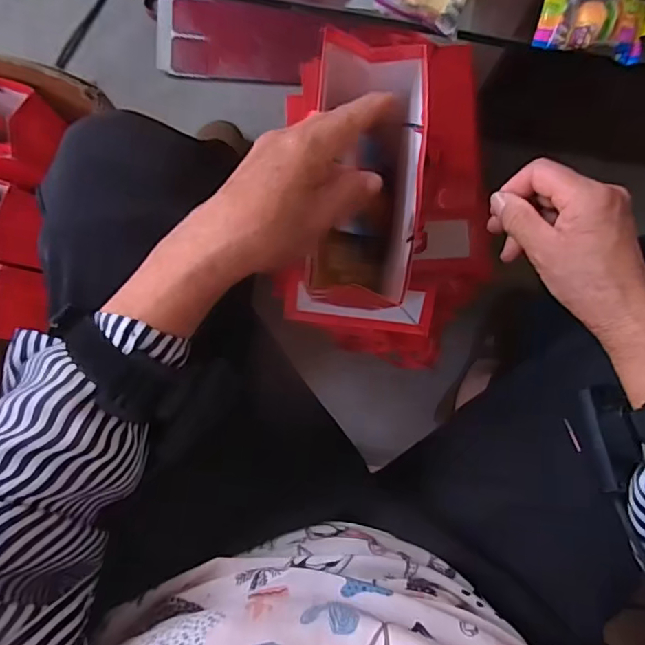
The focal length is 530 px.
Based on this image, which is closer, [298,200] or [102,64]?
[298,200]

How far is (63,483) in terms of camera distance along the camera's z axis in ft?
0.90

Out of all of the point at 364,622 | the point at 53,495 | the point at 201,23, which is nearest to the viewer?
the point at 364,622

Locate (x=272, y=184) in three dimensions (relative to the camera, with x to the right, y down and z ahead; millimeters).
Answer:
(-27, -75, 294)

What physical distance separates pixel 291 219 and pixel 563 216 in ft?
0.57

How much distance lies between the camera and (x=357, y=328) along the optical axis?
2.322 ft

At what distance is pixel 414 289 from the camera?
661mm

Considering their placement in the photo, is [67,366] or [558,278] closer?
[67,366]

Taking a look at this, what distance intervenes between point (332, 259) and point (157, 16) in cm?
54.3

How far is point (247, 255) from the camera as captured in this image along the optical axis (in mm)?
290

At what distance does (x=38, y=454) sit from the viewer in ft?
0.87

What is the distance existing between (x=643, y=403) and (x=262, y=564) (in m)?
0.25

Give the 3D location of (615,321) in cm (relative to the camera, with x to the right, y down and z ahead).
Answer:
(17.8, 0.0, 31.0)

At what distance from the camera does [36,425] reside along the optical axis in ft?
0.88

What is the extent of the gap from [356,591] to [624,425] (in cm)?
19.1

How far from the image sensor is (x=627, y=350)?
1.013ft

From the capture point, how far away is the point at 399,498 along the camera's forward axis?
42.2 cm

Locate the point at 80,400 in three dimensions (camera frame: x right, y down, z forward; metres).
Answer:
(-0.122, 0.040, 0.273)

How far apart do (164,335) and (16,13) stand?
0.83m

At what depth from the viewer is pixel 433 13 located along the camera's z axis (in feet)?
1.09

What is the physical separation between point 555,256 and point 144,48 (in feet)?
2.45

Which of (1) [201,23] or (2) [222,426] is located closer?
(2) [222,426]

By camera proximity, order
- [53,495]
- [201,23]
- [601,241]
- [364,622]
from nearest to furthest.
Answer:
[364,622] → [53,495] → [601,241] → [201,23]
